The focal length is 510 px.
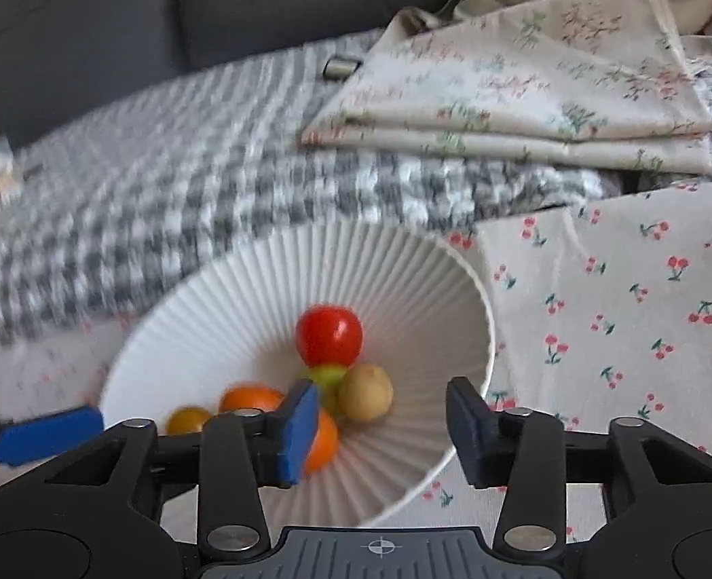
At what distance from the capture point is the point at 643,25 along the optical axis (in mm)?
343

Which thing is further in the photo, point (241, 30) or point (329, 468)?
point (241, 30)

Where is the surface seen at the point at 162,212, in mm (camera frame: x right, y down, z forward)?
(-156, -60, 384)

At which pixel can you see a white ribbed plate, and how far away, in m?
[220,302], 0.318 m

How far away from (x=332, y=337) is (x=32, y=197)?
18.09 inches

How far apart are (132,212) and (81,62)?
618 mm

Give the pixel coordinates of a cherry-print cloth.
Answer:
[688, 315]

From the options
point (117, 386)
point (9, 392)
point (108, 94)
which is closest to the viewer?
point (117, 386)

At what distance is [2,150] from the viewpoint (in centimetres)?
54.7

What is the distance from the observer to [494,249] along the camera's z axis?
0.292m

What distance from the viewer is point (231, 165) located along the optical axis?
40.2 cm

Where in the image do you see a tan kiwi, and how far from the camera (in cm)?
[366, 394], 22.4 cm

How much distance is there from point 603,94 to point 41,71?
3.203 feet

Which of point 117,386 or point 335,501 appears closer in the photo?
point 335,501

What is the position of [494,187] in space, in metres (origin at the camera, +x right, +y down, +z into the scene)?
(0.091, -0.067, 0.319)

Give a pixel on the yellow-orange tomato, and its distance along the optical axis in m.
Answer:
(187, 419), 0.230 m

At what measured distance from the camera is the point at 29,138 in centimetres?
84.5

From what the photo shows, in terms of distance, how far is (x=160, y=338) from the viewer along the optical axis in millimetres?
300

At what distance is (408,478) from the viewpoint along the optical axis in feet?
0.601

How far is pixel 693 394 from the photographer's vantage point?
195 mm

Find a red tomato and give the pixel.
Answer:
(330, 334)

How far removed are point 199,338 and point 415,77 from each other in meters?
0.284
